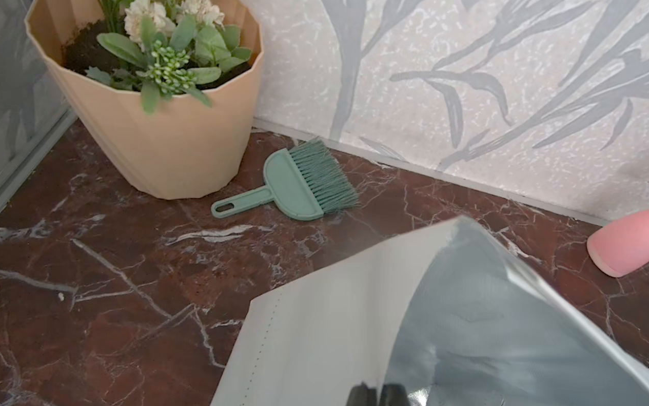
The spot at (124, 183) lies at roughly 19.0 inches from the camera.
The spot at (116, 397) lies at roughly 14.1 inches from the camera.
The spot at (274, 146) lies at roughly 22.0 inches from the camera.
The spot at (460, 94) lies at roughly 20.1 inches from the camera.
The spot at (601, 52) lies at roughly 16.6 inches from the camera.
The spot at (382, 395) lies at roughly 3.4 inches from the camera.
